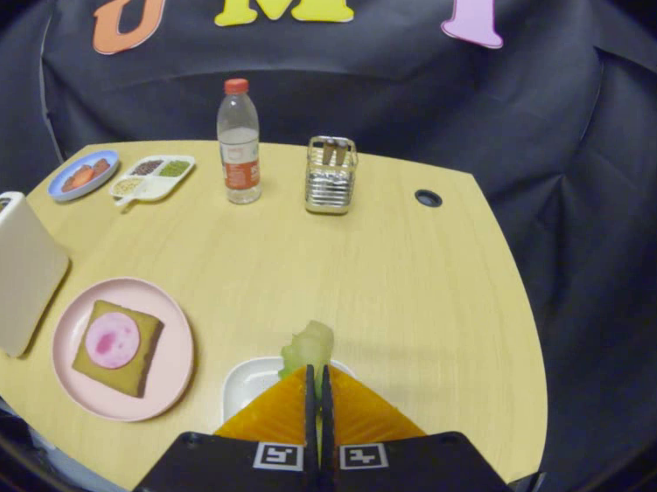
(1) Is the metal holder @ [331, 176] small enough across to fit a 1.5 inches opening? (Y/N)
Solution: N.
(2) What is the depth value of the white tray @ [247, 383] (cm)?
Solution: 24.6 centimetres.
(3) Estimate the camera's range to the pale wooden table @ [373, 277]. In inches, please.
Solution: 14.5 inches.
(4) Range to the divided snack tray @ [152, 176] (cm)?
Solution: 47.3 centimetres.
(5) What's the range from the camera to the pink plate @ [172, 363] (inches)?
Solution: 9.5 inches.
